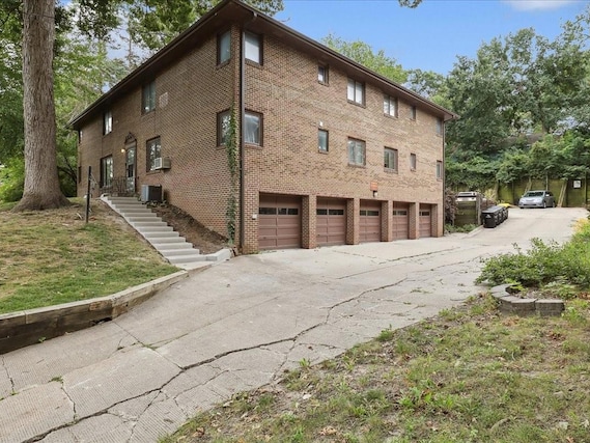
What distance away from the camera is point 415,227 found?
19870mm

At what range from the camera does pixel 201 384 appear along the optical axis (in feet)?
12.9

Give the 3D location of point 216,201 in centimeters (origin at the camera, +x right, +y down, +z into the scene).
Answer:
(-269, -67, 1238)

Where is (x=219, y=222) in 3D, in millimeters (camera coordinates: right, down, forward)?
(-2558, 34, 12254)

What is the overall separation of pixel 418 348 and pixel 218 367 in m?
2.34

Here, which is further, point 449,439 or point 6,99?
point 6,99

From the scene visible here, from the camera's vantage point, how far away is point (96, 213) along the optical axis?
1300 cm

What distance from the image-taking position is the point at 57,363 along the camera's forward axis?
477 centimetres

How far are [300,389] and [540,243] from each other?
7.08m

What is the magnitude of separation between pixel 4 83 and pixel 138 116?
7.92m

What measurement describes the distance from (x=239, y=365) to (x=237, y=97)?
9616mm

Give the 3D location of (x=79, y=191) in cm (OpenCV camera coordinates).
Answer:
(-1428, -199, 2401)

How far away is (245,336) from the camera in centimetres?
517

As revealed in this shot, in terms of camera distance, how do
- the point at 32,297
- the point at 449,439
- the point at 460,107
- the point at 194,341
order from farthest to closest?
the point at 460,107 > the point at 32,297 > the point at 194,341 > the point at 449,439

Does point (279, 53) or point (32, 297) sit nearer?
point (32, 297)

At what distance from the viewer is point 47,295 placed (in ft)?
21.0

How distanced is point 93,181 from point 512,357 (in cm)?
2252

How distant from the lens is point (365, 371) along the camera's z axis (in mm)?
3761

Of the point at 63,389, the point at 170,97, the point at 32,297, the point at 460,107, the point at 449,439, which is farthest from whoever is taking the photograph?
the point at 460,107

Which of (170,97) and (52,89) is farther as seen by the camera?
(170,97)

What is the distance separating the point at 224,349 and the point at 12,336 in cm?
320

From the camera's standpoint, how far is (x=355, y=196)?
16004mm

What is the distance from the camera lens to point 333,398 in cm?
322
